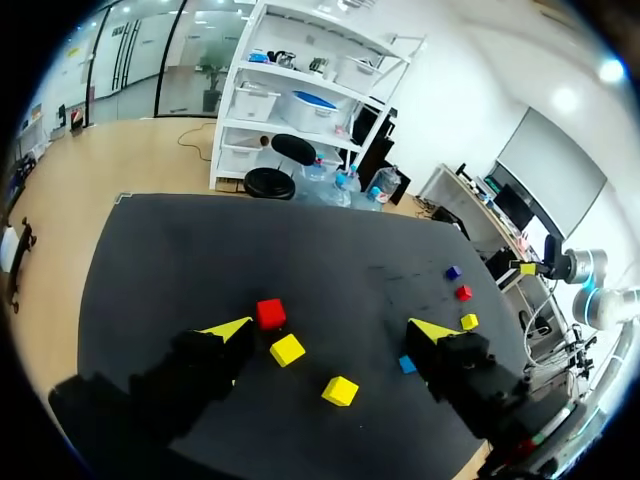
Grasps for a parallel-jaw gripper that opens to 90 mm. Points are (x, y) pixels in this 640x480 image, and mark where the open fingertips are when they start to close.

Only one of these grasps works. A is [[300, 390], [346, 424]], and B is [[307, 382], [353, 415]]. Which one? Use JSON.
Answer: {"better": "B", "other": "slips"}

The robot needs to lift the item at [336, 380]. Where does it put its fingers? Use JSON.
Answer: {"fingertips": [[326, 411], [342, 373]]}

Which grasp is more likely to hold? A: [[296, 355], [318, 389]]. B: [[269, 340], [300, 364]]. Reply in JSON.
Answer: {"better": "B", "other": "finger_hits_object"}

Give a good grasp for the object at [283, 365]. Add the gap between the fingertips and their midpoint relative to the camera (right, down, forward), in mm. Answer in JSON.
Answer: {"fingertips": [[268, 363], [300, 342]], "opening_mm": 53, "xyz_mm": [-56, 138, 238]}

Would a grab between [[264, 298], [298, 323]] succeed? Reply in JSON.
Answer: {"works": false, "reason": "slips"}

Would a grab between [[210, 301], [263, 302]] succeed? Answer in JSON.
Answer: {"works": false, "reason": "finger_hits_object"}

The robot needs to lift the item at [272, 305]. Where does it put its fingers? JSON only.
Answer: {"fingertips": [[249, 321], [287, 314]]}

